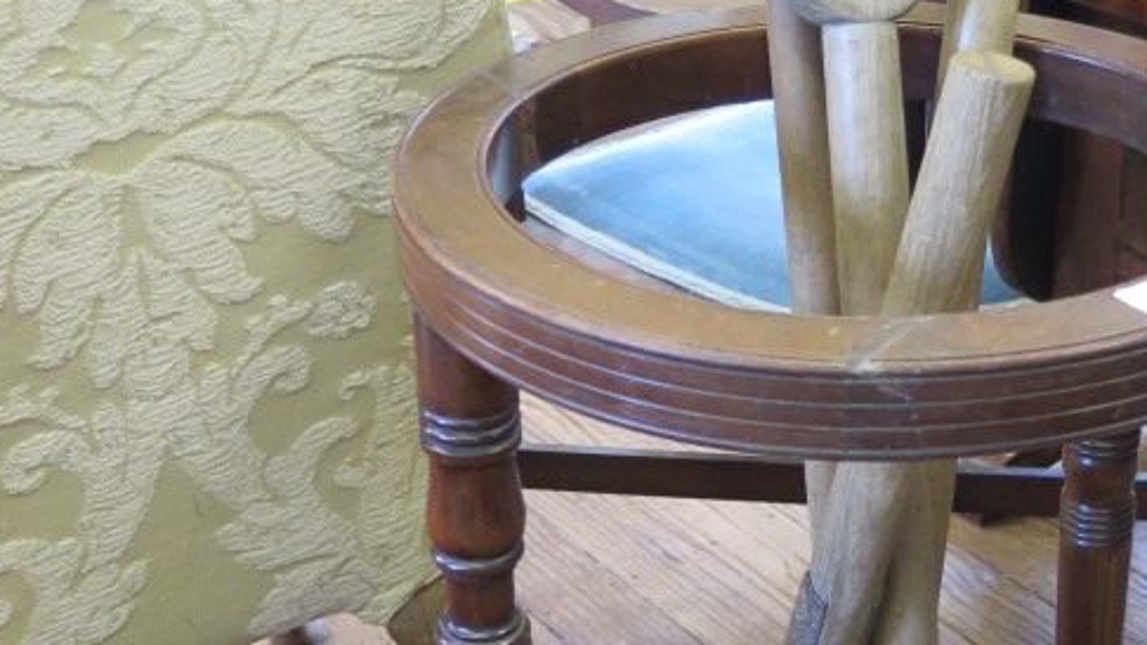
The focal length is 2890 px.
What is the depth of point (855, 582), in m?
1.363
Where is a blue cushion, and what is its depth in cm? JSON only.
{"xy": [690, 206], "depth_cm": 188.5}
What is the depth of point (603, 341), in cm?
120.1
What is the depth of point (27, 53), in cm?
140.4
